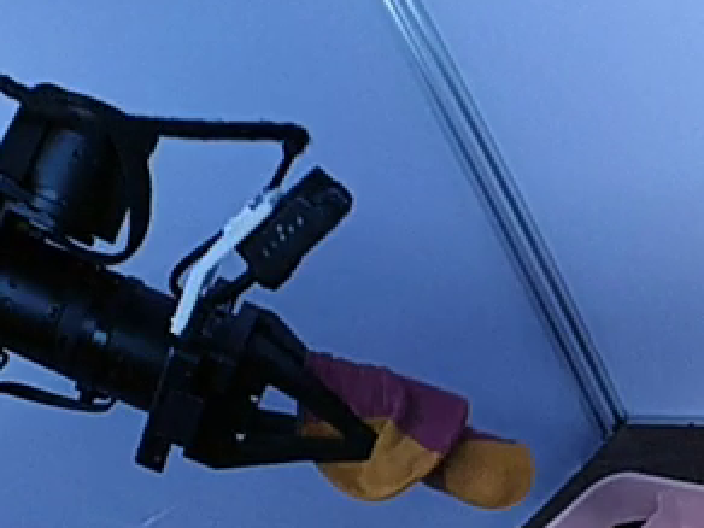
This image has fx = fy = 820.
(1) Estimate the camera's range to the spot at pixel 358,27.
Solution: about 82.9 cm
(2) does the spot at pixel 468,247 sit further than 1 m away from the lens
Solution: no
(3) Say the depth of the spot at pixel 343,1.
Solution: about 82.5 cm
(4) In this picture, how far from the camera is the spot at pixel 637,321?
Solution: about 81.1 cm
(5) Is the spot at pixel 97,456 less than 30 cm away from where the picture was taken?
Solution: no
